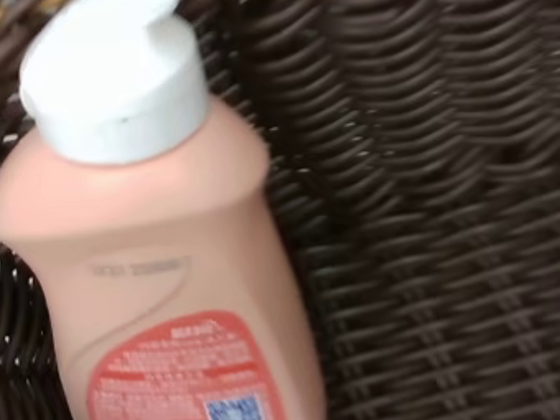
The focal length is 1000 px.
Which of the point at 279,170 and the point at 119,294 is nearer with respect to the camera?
the point at 119,294

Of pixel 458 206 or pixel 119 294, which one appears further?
pixel 458 206

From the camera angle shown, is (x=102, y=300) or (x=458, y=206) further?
(x=458, y=206)

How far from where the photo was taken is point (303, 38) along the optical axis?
0.194 m

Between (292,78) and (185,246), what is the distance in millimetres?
47

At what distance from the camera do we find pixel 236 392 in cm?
18.8

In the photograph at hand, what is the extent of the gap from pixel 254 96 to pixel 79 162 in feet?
0.161

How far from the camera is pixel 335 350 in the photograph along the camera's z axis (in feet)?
0.814

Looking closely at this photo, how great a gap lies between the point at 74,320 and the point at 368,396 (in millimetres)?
86

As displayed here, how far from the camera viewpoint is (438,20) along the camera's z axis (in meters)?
0.197

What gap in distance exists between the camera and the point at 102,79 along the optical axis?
0.162 m

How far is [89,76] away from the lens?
0.534 ft

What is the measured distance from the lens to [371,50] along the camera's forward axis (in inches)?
7.82

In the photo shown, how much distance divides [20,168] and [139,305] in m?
0.031

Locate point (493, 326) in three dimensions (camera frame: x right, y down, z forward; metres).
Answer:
(0.052, 0.029, 0.243)

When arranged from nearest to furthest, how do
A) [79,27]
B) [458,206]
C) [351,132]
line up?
[79,27] → [351,132] → [458,206]

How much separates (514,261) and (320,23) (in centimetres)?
8.8

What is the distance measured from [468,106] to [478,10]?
33 millimetres

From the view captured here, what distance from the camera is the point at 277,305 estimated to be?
187 mm

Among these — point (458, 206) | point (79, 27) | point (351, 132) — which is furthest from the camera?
point (458, 206)

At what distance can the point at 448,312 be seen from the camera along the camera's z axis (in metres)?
0.246

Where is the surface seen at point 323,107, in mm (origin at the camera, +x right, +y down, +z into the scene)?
(9, -22, 215)

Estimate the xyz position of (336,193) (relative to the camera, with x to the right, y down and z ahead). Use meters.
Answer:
(0.014, -0.004, 0.244)
